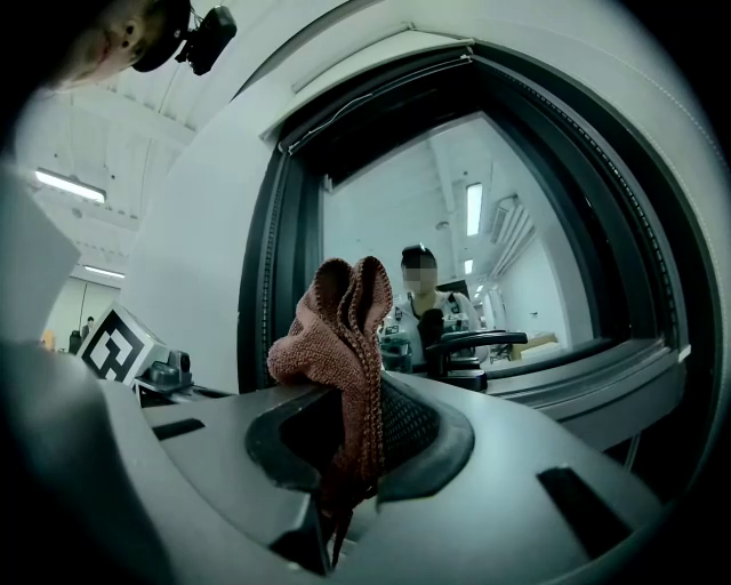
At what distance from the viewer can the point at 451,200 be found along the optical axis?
1.985 m

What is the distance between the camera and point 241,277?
34.8 cm

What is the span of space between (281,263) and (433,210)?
8.253ft

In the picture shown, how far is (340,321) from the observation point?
0.316 ft

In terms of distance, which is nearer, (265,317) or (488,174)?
(265,317)

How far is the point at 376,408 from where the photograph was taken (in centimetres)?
8.6

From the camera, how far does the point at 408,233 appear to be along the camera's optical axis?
2.868 metres

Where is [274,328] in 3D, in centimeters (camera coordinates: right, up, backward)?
(-20.4, -8.7, -35.5)

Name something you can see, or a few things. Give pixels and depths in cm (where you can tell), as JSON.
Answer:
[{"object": "dark-framed window glass", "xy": [457, 230]}, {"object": "rust-red knitted cloth", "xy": [337, 333], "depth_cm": 9.5}]

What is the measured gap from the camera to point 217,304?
28.8cm

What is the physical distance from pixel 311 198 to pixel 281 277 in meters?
0.347

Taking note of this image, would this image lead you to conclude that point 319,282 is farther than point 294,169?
No

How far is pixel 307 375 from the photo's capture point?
0.255 ft

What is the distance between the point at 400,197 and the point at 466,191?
2.718 feet

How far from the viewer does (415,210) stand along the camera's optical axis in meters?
2.335

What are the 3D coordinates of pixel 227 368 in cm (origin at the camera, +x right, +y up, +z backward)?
(-27.8, -16.0, -27.6)

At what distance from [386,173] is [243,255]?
6.326 feet

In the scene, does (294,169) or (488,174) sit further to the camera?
(488,174)
